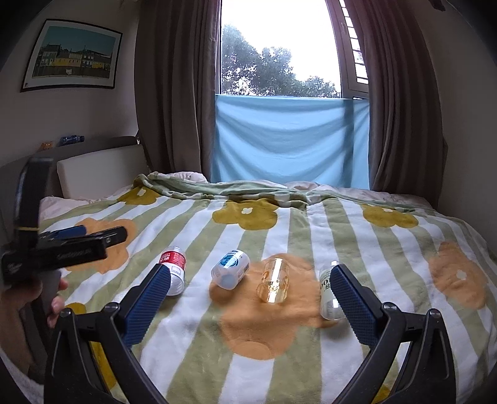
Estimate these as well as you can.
[request] Can you estimate how wide the cup at (273, 281) actually is, in centimeters?
[reply] 5.4 cm
[request] Can you estimate how wide the blue-labelled bottle at (231, 269) actually is, in centimeters?
[reply] 6.0 cm
[request] Can you tell me which is farther away, the light blue sheet at (290, 140) or the red-labelled bottle at (174, 267)?
[reply] the light blue sheet
[request] How far away does the striped blanket at (280, 357) sit from the point where this was shot, in centimeters?
[reply] 22.8 cm
[request] Report the depth value at the blue-labelled bottle at (231, 269). I need it in centimeters.
[reply] 36.9 cm
